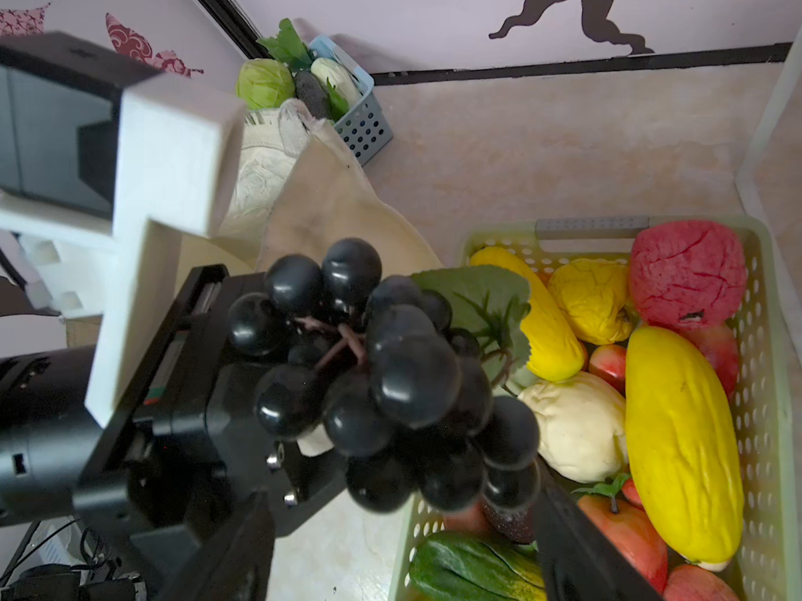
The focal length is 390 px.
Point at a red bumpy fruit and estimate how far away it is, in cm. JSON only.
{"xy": [687, 274], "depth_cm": 23.2}
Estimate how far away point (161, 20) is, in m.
0.621
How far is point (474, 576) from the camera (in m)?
0.257
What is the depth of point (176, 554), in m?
0.109
